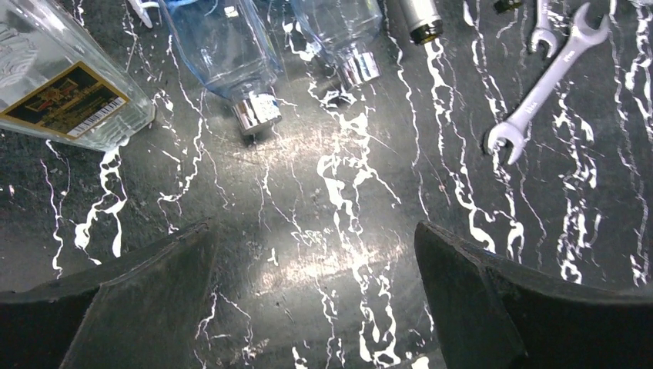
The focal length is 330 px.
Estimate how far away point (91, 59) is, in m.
0.16
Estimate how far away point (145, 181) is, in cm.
28.5
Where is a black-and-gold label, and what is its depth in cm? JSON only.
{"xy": [68, 105], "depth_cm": 18.0}
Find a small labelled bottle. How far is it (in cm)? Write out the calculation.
Pixel: (225, 49)
Opposite edges: (193, 72), (270, 40)
Size in pixels = sqrt((270 - 193)^2 + (72 - 40)^2) = 83 px
Physical size ≈ 5.9 cm
Distance from the camera = focal length * physical size / size in pixels = 330 * 5.9 / 83 = 23.5 cm
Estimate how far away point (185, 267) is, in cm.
11.4
